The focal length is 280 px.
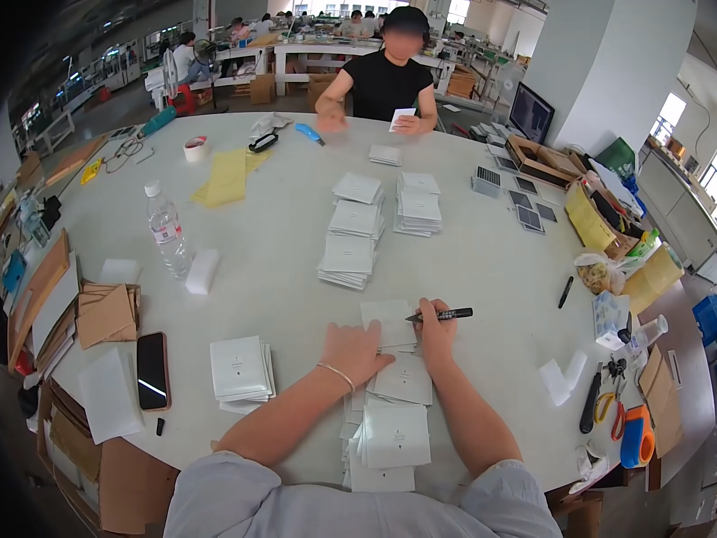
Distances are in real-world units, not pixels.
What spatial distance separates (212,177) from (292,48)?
9.375ft

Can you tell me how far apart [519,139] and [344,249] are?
0.967 meters

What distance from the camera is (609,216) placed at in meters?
0.557

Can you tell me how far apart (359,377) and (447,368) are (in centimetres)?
14.0

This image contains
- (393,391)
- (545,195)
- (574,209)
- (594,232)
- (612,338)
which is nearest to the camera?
(393,391)

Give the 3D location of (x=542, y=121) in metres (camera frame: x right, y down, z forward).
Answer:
(0.917, -0.775, 1.035)

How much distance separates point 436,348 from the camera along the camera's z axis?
404 mm

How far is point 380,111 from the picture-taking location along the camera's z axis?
97.5 centimetres

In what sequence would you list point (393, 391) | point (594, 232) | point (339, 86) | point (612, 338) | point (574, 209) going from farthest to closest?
point (339, 86) → point (574, 209) → point (594, 232) → point (612, 338) → point (393, 391)

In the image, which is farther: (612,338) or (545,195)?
(545,195)

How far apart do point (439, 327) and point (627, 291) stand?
2.118 feet

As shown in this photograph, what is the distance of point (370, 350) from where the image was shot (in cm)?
38.6

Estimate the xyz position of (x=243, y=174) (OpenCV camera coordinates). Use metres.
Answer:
(-0.341, -0.273, 0.728)

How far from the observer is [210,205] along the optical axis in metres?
0.654

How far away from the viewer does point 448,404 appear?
1.241 feet

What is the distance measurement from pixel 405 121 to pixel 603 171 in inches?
37.00

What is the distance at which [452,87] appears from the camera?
261.9 centimetres

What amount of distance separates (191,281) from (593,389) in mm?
896

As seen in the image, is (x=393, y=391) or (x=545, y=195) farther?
(x=545, y=195)

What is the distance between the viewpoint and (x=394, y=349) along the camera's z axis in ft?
1.495

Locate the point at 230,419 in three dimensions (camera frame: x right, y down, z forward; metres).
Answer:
(-0.239, 0.267, 0.405)

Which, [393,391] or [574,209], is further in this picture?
[574,209]

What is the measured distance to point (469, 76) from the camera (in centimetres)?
268.8
